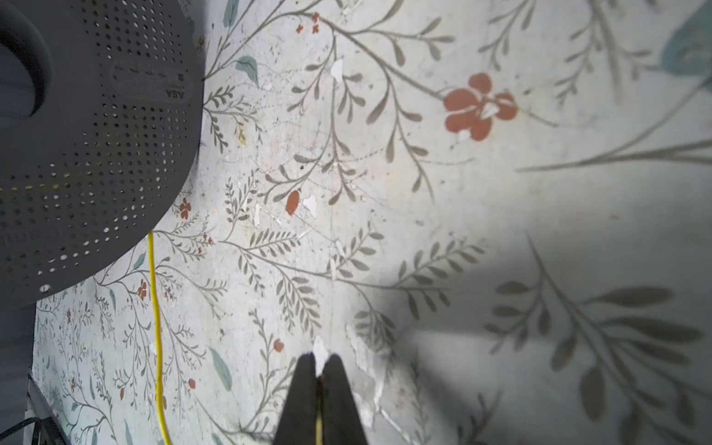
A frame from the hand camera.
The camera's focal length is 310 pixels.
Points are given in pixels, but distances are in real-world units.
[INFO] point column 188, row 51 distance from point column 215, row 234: 4 inches
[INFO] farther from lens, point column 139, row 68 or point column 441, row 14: point column 139, row 68
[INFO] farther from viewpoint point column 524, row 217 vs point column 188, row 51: point column 188, row 51
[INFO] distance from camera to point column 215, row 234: 7 inches
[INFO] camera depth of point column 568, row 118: 3 inches
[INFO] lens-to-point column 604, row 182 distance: 3 inches
